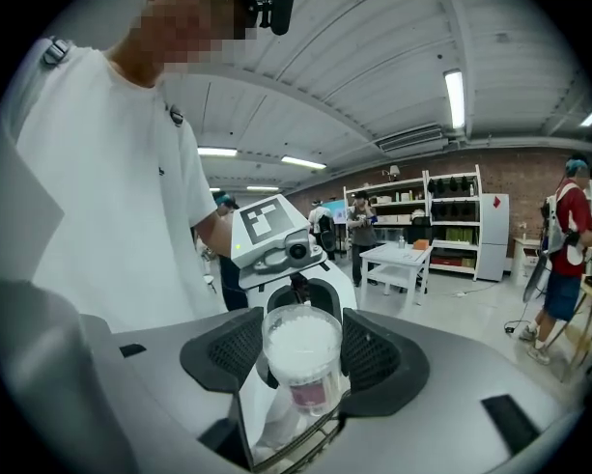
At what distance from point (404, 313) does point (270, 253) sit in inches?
63.06

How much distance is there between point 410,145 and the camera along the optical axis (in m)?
2.194

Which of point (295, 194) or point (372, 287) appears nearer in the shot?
point (372, 287)

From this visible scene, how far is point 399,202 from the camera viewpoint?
8.950 feet

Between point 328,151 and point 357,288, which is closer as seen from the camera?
point 357,288

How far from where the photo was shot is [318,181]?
5236mm

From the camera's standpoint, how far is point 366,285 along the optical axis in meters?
1.515

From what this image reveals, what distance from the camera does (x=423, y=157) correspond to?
8.107ft

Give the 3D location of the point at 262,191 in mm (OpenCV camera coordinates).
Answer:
(-1386, -1859, 5771)

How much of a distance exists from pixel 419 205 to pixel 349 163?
2440mm

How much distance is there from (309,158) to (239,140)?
1.982m

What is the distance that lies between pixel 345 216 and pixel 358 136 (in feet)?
7.236

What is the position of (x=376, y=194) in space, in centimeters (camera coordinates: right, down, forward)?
(209.8, -112.5, 346.1)

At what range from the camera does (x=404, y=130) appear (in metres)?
1.973

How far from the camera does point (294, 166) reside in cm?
445.2

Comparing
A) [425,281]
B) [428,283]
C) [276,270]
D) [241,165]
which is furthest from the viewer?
[241,165]

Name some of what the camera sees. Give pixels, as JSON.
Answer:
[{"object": "container", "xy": [301, 348]}]

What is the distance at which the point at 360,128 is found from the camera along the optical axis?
89.71 inches
